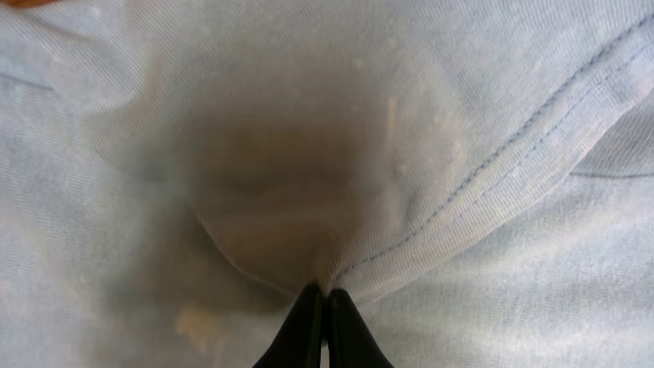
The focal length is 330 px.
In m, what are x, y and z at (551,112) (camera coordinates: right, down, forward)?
(0.062, -0.020, 0.091)

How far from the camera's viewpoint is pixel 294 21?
0.089 meters

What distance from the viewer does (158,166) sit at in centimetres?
9.6

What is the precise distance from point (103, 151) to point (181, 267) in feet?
0.132

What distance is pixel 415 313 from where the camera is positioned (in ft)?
0.333

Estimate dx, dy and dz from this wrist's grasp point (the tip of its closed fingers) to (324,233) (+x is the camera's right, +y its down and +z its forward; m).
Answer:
(0.000, -0.020, 0.001)

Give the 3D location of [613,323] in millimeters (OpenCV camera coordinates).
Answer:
(88, 43, 102)

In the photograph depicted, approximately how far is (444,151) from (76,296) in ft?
0.395

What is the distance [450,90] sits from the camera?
91 millimetres

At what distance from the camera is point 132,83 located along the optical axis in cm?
9.1

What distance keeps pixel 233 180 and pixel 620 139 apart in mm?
110

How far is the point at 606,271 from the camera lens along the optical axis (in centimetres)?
9.9

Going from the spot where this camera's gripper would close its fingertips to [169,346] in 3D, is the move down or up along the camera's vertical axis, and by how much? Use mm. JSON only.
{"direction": "down", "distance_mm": 18}

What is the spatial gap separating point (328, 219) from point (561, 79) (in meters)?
0.075

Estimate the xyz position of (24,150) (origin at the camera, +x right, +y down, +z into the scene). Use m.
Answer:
(-0.089, -0.010, 0.096)

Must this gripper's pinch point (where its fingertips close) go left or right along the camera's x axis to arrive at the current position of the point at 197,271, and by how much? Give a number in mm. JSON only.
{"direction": "left", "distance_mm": 39}

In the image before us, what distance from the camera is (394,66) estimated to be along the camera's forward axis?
9.0 cm

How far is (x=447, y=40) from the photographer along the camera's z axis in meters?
0.089

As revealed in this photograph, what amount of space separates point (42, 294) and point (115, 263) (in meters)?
0.028

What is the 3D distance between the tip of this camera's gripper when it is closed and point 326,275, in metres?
0.008

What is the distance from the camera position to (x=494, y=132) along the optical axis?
92 mm

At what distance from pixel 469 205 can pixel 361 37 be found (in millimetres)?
56
